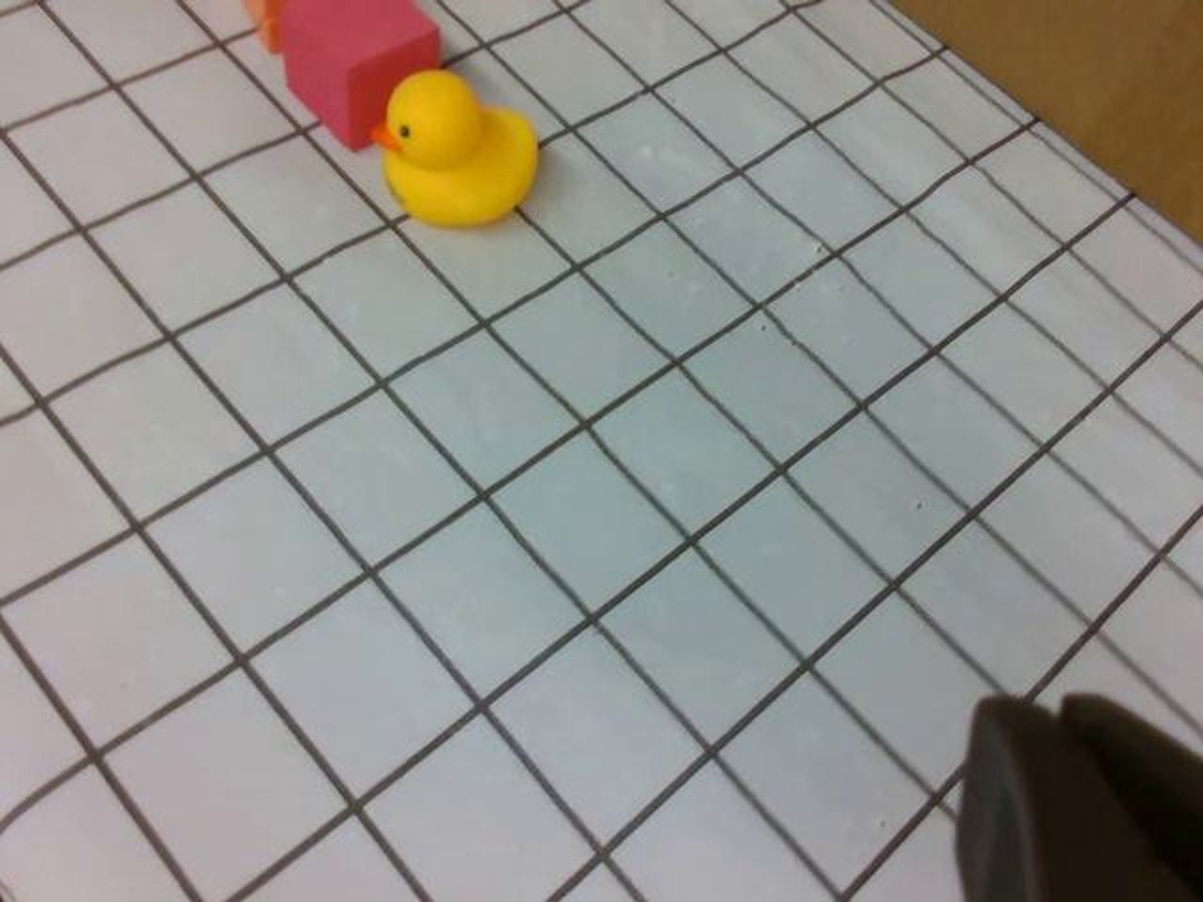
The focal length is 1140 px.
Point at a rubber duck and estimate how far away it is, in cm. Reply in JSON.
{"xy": [455, 151], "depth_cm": 35.8}
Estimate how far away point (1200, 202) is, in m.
0.423
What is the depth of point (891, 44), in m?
0.465
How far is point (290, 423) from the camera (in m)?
0.333
